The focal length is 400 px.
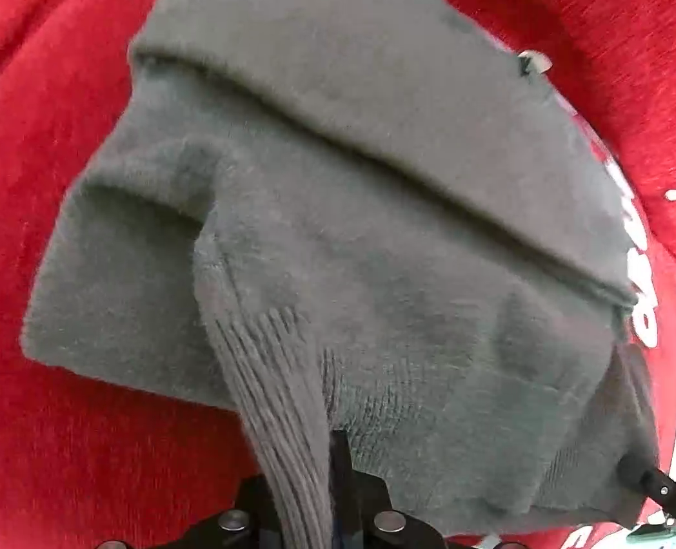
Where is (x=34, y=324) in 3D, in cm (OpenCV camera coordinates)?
(-9.4, 1.2, 9.8)

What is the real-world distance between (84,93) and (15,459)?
0.170m

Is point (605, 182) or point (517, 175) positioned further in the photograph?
point (605, 182)

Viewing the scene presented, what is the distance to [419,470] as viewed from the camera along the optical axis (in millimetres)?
145

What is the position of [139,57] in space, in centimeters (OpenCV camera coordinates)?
(-8.4, -10.0, 14.2)

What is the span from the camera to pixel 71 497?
0.383ft

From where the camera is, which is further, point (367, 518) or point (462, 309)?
point (462, 309)

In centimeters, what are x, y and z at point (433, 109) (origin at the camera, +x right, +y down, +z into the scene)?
(5.4, -9.5, 20.8)

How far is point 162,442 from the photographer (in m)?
0.135

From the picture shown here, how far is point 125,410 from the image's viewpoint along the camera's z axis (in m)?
0.132

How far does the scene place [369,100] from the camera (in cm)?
18.4

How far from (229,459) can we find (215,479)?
1.1 cm

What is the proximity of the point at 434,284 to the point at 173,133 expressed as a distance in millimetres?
120

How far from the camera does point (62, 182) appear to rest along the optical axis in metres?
0.138

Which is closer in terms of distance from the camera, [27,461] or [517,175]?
[27,461]

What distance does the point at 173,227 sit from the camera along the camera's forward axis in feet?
0.412

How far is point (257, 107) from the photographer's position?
0.159 meters

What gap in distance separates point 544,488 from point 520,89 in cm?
30.4

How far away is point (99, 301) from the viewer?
4.27 inches

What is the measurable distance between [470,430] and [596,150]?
441mm

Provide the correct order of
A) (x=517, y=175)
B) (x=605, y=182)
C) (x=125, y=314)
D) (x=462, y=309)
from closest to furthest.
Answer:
(x=125, y=314)
(x=462, y=309)
(x=517, y=175)
(x=605, y=182)

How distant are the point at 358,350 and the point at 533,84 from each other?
1.078 feet

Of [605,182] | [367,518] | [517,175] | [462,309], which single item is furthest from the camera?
[605,182]
